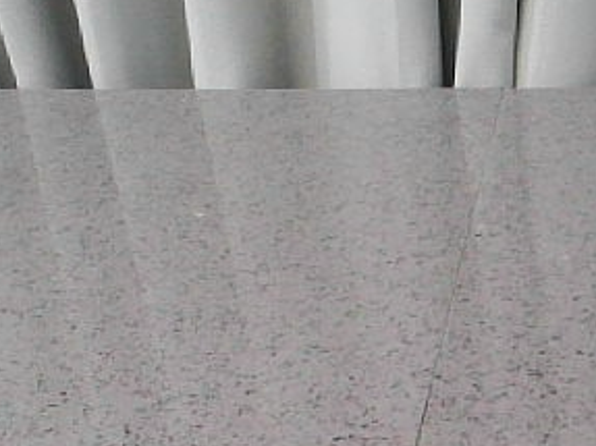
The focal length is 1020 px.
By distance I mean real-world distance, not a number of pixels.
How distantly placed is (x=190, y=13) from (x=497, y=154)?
0.899ft

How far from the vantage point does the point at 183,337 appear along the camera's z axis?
474 millimetres

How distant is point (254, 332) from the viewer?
471 millimetres

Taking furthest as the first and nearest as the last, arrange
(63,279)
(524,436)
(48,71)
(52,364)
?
(48,71) → (63,279) → (52,364) → (524,436)

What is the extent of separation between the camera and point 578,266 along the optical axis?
19.30 inches

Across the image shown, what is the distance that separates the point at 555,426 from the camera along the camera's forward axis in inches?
15.38

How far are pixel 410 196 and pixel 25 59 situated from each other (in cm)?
37.5

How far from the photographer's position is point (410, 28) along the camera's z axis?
0.697 m

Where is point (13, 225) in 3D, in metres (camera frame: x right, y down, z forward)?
(-0.164, 0.001, 0.597)

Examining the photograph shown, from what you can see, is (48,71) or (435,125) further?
(48,71)

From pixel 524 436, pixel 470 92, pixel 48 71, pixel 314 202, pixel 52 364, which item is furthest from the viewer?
pixel 48 71

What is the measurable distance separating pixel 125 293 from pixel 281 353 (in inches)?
4.02

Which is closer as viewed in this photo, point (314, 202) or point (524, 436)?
point (524, 436)

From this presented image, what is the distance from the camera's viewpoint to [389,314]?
1.550 ft

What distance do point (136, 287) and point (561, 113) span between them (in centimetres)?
30.1

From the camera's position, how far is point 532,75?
689 millimetres

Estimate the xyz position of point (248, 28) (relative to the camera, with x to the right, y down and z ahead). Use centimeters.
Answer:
(-3.6, -14.3, 75.7)

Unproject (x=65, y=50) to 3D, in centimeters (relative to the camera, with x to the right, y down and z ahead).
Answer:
(-18.3, -13.6, 82.0)

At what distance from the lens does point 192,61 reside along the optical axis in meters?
0.826

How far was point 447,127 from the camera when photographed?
65.2 centimetres

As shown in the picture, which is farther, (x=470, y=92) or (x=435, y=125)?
(x=470, y=92)

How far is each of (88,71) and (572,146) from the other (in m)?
0.406

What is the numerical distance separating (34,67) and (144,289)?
0.355 metres
